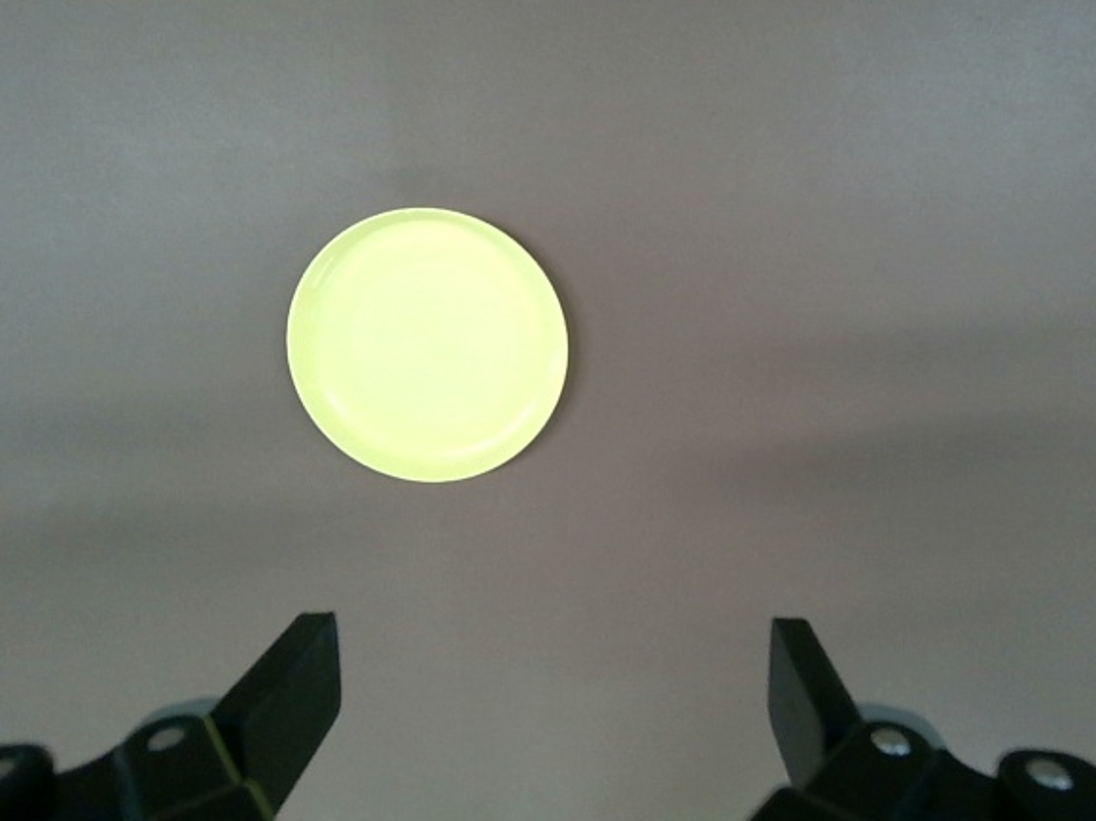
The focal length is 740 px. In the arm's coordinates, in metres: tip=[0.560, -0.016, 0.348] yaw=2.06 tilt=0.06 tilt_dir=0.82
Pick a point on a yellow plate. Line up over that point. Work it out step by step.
Yellow plate: at (426, 333)
Going straight down, the gripper lands at: (579, 367)
Offset right in the image ≈ -0.103 m
Offset up in the image ≈ 0.025 m
Image right, in the arm's axes = (cos(yaw), sin(yaw)) = (cos(2.06), sin(2.06)) = (-0.470, 0.883)
Image up, in the arm's axes = (-sin(yaw), cos(yaw)) = (-0.883, -0.470)
Move = offset right × image right + offset up × image up = -0.103 × (-0.470, 0.883) + 0.025 × (-0.883, -0.470) = (0.026, -0.103) m
Target = tip + move = (0.560, -0.016) + (0.026, -0.103) = (0.586, -0.119) m
Distance to move = √(0.026² + (-0.103)²) = 0.106 m
Lined up already (within 0.02 m)? 0.106 ≥ 0.02, so no
